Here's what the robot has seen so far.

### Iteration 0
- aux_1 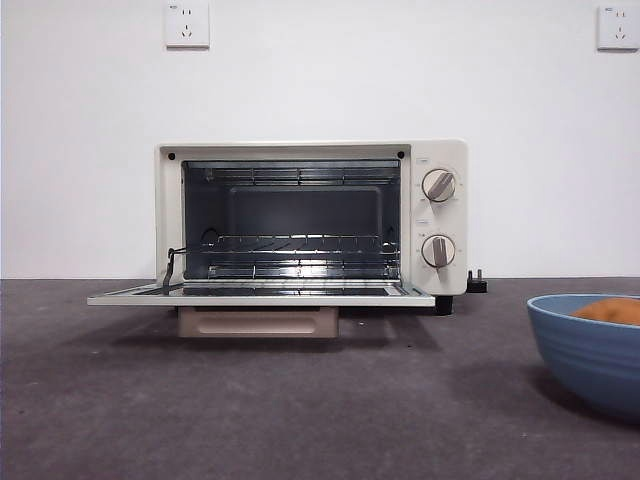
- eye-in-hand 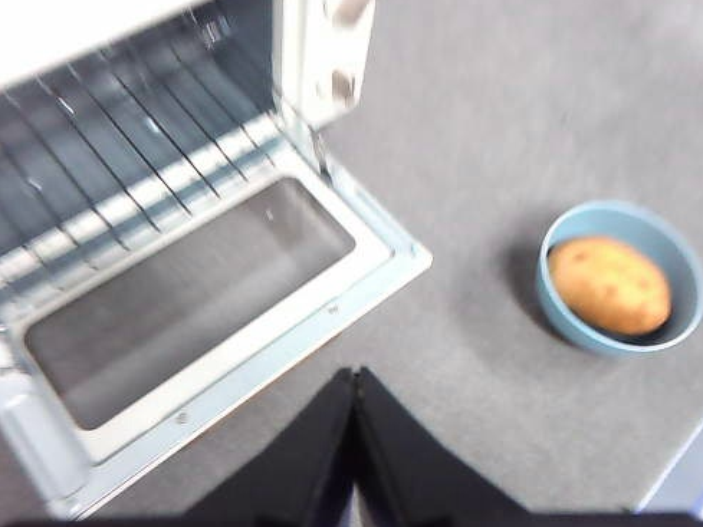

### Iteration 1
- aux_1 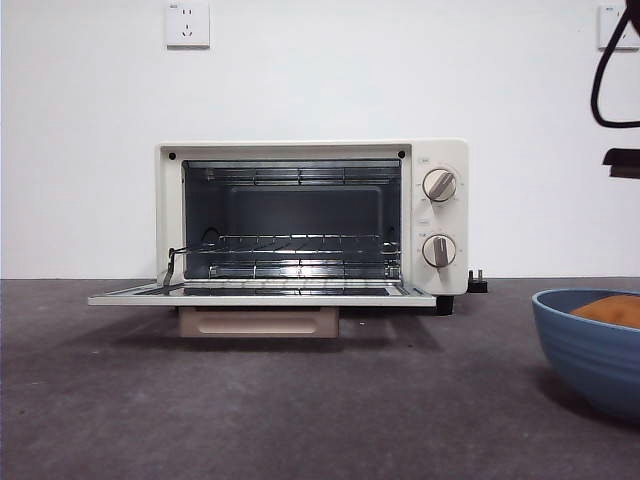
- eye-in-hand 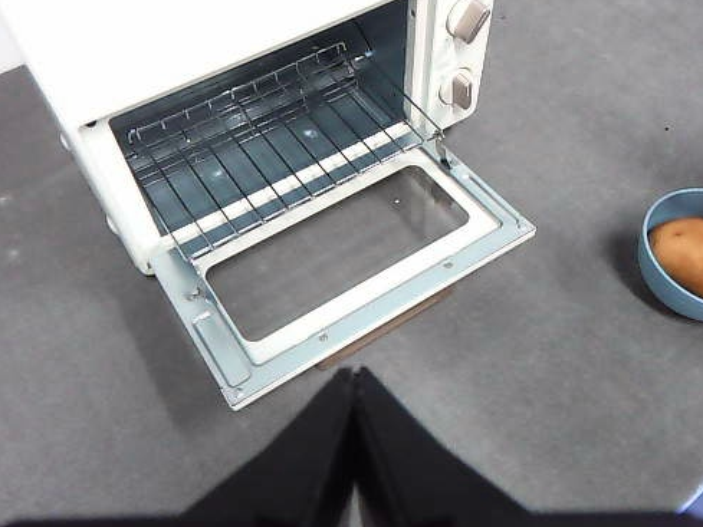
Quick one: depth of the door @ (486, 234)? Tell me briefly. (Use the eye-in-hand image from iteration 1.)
It's 0.554 meters away.

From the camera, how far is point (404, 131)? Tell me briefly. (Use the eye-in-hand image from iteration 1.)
About 0.628 meters from the camera.

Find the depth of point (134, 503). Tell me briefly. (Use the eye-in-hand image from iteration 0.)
Looks like 0.422 meters.

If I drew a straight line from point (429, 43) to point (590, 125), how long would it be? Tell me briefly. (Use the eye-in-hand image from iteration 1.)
Roughly 0.231 meters.

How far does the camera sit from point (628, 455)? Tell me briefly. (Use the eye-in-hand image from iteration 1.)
The camera is 0.489 meters from point (628, 455).

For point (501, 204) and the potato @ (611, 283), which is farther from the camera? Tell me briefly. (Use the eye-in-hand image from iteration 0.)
point (501, 204)

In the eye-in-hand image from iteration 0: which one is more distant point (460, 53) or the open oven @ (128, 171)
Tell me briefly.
point (460, 53)

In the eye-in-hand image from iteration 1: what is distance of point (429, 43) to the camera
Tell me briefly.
Close to 0.551 meters.

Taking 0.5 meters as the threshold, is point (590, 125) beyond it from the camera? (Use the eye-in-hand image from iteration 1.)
yes

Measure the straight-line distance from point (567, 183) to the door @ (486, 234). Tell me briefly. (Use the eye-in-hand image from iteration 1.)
Estimated: 0.141 meters.

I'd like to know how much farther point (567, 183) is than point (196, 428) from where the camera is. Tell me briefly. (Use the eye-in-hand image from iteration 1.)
Point (567, 183) is farther by 0.129 meters.

